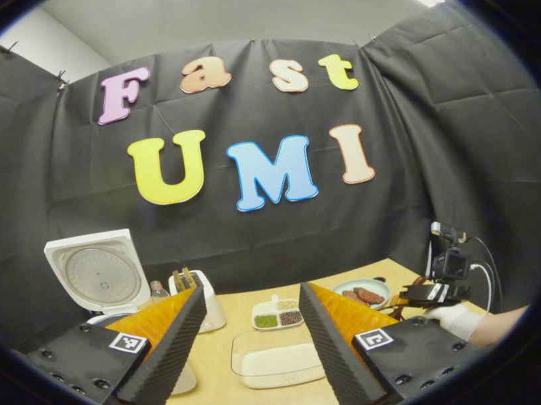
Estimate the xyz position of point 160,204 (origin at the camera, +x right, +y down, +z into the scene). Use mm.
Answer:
(-463, 13, 814)

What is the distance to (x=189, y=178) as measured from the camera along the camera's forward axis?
84.6 cm

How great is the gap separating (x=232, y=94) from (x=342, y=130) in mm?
559

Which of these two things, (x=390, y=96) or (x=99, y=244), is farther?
(x=390, y=96)

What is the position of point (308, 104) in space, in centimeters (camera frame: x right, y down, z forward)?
(19.7, -53.6, 92.3)

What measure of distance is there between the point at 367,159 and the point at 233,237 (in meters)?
0.758

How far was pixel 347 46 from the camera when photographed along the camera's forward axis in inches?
34.90

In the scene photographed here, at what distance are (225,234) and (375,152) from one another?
2.767 ft

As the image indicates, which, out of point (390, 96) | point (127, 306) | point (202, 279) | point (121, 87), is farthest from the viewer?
point (390, 96)

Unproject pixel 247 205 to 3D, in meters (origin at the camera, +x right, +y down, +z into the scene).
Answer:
(-0.096, 0.015, 0.897)

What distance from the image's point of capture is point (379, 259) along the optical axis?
0.989 m

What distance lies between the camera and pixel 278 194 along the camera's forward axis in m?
0.915

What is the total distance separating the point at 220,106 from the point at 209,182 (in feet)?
1.324

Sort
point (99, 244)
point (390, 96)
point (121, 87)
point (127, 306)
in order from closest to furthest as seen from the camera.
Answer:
point (99, 244)
point (127, 306)
point (121, 87)
point (390, 96)

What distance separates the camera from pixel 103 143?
0.736 meters

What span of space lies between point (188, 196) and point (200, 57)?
85.6 cm

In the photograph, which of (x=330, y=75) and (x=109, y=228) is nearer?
(x=109, y=228)

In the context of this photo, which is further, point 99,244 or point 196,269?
point 196,269

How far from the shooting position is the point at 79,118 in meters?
0.678

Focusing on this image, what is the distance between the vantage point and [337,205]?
0.944 metres

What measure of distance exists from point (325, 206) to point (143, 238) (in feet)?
2.712

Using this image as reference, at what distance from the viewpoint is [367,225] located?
965 mm

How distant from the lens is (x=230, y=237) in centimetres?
88.5
